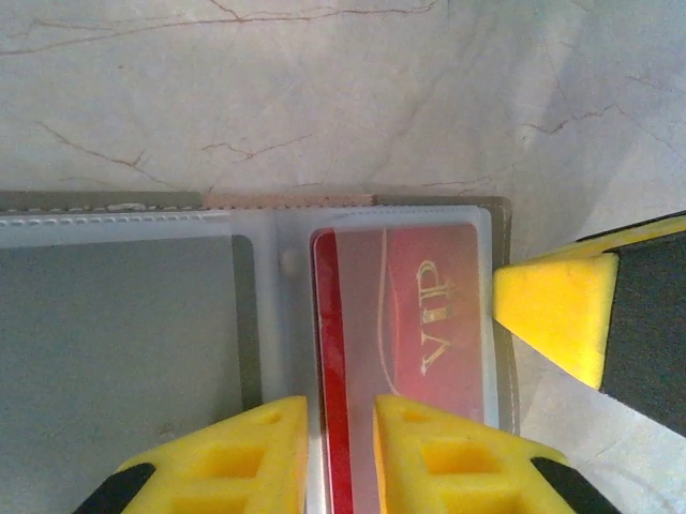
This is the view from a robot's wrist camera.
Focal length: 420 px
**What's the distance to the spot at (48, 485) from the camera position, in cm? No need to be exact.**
7 cm.

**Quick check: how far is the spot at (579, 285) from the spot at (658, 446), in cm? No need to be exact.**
19 cm.

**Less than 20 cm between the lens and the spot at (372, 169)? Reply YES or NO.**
YES.

